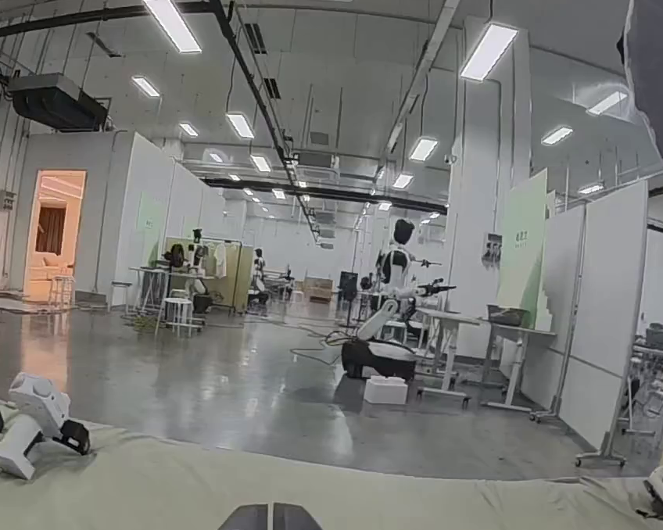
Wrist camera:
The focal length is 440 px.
1. The spot at [596, 63] is how far from the camera?
577 centimeters.
2. Is the spot at [496, 273] less than 1200 centimeters out from the lens? (yes/no)
Yes.
3. ok so the spot at [391, 35] and the spot at [426, 131], which one is further away from the camera in this shot
The spot at [426, 131].
4. What's the z-distance of the spot at [608, 77] from the camera?
590 centimeters.
5. So how far away from us is the spot at [186, 336] in this picture?
508 centimeters.
6. The spot at [426, 131] to the spot at [181, 16], how far?
445 centimeters.
7. Measure how far the spot at [496, 273] and the spot at [391, 35] are from each other.
382 centimeters.
